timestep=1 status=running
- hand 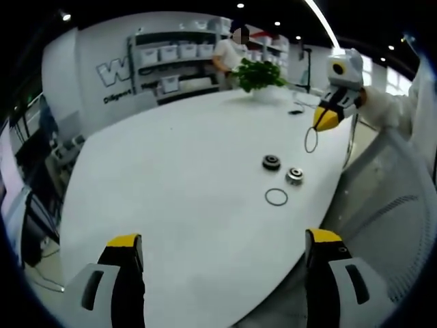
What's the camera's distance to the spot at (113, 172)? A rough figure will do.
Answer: 0.3 meters
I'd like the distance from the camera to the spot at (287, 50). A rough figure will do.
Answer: 3.0 meters
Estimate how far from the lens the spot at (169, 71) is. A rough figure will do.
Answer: 2.1 meters
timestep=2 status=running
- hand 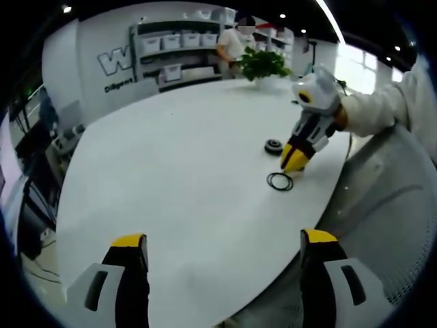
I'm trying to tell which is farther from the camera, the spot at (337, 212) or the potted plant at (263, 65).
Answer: the potted plant at (263, 65)
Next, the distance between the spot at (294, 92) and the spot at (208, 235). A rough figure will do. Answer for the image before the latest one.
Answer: 1.7 meters
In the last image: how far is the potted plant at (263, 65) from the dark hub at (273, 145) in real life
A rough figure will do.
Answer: 0.7 meters
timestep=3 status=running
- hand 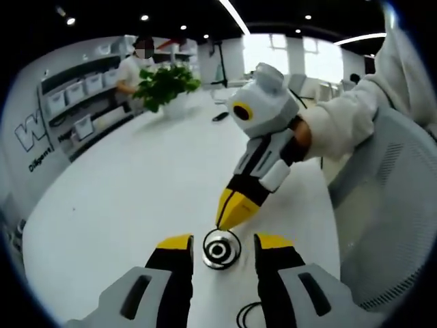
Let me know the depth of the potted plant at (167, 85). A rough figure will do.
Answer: 0.6 meters
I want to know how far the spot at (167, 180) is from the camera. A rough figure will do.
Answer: 0.3 meters
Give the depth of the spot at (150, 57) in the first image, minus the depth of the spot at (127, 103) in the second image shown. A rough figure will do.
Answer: 0.5 meters
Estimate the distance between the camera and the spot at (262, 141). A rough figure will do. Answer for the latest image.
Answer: 0.2 meters
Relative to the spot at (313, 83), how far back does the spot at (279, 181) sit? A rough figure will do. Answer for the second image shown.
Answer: 0.1 meters
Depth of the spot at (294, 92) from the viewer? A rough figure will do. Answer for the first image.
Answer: 1.4 meters
